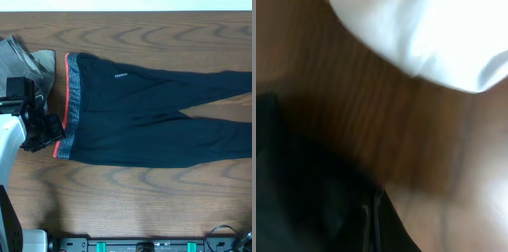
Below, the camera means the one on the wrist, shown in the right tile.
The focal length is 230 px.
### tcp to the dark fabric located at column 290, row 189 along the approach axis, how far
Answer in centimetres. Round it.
about 3 cm

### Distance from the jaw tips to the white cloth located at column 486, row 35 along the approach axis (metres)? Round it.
about 0.02 m

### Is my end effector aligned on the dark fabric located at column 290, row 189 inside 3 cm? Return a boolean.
false

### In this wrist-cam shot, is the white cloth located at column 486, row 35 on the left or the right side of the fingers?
right

